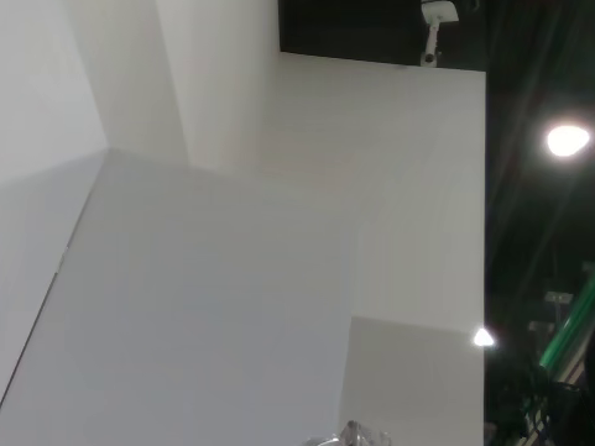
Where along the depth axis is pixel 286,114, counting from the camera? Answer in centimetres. about 237.9 cm
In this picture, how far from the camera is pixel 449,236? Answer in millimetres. about 2143 mm
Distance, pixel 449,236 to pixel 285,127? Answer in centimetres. about 60.6 cm
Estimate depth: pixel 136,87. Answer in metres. about 1.177 m
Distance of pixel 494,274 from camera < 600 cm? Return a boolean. true
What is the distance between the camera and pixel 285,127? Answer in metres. about 2.343 m
